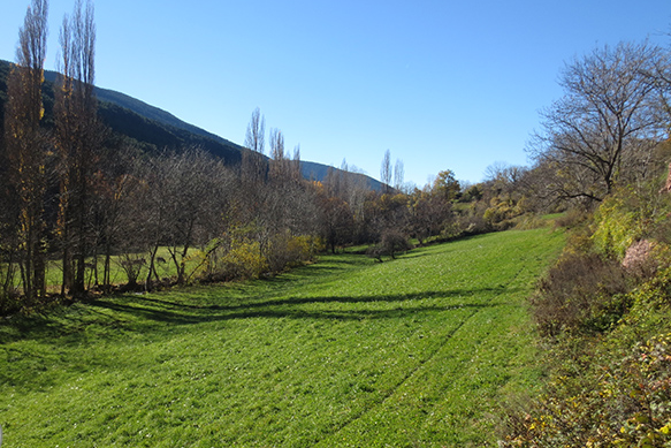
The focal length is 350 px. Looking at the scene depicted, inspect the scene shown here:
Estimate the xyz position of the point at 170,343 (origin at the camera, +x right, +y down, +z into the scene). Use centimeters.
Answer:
(-702, 508, 1481)

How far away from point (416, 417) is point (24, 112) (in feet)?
86.5

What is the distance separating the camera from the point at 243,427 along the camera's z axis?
7.73m

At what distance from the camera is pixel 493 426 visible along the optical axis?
618 cm

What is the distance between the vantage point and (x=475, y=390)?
25.0 ft

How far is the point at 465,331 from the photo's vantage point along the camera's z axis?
11.4m

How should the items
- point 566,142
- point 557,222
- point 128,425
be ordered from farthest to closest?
point 557,222 → point 566,142 → point 128,425

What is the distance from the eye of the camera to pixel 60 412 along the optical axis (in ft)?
30.3

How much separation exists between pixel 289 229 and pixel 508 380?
3591 centimetres

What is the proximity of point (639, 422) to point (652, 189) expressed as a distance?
13.3 metres

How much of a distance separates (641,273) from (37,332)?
2303cm

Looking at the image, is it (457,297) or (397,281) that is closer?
(457,297)

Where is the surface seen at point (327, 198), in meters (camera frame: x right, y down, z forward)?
(-1.82, -5.20, 72.15)

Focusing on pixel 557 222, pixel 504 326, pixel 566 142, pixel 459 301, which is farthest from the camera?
pixel 557 222

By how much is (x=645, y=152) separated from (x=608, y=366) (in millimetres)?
24301

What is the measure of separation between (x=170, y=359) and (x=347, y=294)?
393 inches

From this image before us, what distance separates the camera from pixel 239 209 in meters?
35.9

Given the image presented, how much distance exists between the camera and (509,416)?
18.0 feet

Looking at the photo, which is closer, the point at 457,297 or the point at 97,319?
the point at 457,297

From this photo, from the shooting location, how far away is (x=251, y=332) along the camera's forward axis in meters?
15.4

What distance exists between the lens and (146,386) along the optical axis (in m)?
10.6

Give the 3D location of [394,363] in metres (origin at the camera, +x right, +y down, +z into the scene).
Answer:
(1.57, 3.78, 9.81)

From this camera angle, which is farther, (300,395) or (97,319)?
(97,319)
